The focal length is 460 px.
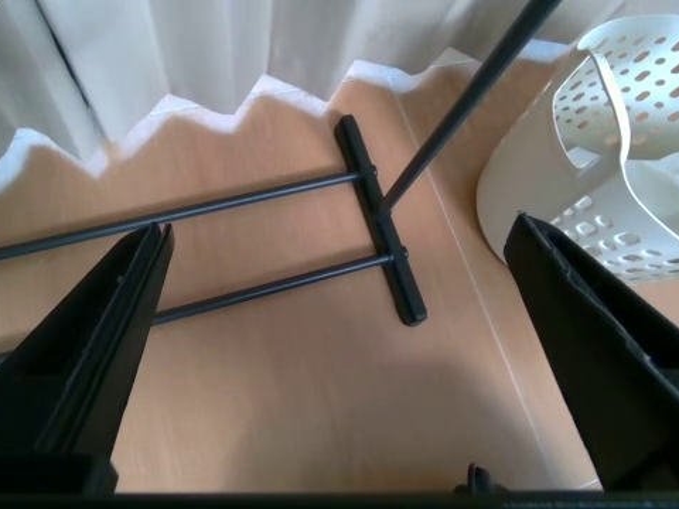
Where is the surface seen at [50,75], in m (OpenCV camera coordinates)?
(-0.364, -0.225, 0.550)

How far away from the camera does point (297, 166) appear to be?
0.866 meters

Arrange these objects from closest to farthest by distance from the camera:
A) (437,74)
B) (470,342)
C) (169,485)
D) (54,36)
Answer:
(54,36) → (169,485) → (470,342) → (437,74)

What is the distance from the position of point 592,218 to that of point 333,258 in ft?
1.296

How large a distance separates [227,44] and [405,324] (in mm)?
528

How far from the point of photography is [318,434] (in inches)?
28.32

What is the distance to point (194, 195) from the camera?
0.804 meters

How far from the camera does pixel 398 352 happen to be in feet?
2.585

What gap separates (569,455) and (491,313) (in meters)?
0.261

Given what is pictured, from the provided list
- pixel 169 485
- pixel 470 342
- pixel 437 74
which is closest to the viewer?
pixel 169 485

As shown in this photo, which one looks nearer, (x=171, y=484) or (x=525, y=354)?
(x=171, y=484)

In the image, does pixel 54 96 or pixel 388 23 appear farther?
pixel 388 23

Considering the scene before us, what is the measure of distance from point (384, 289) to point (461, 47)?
0.539 meters

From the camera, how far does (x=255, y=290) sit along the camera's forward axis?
2.471 ft

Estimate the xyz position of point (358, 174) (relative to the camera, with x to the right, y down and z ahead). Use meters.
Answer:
(0.032, -0.147, 0.855)

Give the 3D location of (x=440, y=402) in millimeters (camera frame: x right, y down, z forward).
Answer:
(164, 244, 776)

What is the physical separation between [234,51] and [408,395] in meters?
0.608

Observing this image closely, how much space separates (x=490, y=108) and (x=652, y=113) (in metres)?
0.286

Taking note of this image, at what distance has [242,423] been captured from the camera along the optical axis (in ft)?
2.300

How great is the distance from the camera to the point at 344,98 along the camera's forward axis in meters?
0.938

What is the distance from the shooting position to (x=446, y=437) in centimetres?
76.0

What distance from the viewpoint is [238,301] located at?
746mm
